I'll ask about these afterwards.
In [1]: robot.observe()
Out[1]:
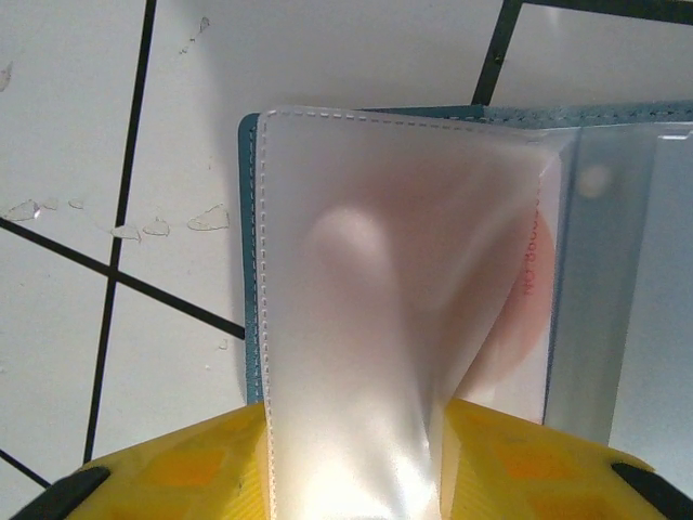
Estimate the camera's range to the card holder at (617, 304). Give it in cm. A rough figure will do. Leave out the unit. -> 9
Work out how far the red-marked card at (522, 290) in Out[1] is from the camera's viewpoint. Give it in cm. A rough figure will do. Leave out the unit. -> 9
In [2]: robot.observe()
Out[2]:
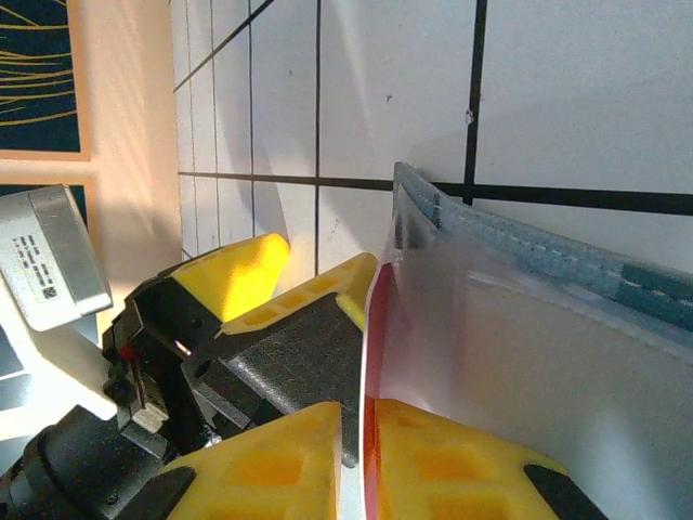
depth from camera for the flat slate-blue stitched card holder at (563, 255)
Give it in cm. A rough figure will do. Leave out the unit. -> 10
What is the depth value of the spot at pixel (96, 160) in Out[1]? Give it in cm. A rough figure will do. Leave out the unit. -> 14
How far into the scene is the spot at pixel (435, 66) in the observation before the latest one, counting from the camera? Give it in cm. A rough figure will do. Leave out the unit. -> 10
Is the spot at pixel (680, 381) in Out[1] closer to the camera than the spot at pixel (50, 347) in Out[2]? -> Yes.
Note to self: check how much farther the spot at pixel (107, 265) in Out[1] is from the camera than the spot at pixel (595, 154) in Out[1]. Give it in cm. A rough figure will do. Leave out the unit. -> 6
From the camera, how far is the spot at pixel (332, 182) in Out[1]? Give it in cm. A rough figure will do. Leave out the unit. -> 10
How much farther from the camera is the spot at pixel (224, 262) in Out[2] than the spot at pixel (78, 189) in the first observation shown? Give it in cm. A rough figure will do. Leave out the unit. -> 9
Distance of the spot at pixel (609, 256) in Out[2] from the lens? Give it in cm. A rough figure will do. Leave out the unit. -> 9
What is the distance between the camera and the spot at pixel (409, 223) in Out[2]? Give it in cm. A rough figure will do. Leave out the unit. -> 14
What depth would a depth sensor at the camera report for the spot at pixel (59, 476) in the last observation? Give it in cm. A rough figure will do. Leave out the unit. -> 15
